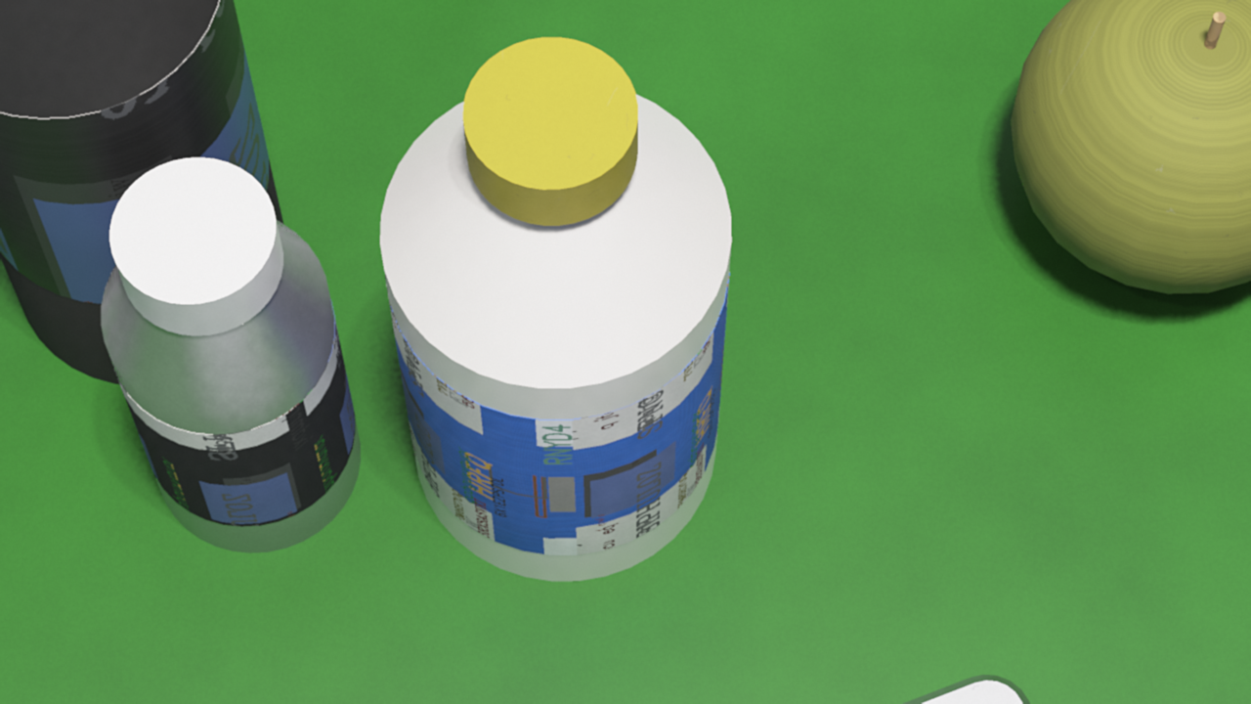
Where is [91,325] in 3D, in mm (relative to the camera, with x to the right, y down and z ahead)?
(-111, -6, 594)

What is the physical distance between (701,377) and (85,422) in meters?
0.149

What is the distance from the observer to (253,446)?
55.4cm

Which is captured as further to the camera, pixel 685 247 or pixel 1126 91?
pixel 1126 91

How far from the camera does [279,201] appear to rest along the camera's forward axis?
639mm

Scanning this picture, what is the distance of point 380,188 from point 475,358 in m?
0.136

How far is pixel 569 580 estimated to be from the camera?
0.600 meters

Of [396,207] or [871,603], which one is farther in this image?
[871,603]

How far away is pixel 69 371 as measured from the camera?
621 mm

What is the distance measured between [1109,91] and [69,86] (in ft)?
0.690

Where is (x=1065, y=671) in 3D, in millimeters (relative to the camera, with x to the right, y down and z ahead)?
(91, 66, 592)

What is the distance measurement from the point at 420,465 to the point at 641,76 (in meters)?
0.115

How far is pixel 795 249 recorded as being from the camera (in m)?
0.634

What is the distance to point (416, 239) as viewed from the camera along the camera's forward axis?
0.515 m

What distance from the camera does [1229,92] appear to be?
576mm

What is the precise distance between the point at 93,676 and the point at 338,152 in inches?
5.19

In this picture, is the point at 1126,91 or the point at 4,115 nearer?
the point at 4,115

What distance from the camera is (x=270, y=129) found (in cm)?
64.7

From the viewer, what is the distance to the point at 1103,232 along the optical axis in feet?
1.939

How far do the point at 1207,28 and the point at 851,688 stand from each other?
0.501 ft

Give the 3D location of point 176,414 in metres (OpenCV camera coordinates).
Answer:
(-0.085, 0.012, 0.541)
